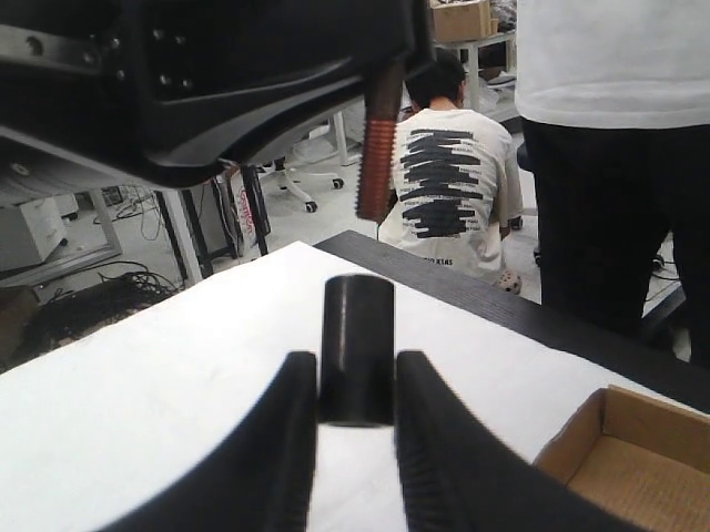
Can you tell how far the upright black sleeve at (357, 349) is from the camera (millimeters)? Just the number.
115
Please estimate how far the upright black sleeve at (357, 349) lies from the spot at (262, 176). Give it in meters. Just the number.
3.086
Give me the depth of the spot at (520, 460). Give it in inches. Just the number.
3.0
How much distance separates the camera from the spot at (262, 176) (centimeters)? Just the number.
312.8
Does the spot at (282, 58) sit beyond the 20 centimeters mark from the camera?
no
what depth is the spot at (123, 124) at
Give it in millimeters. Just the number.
153
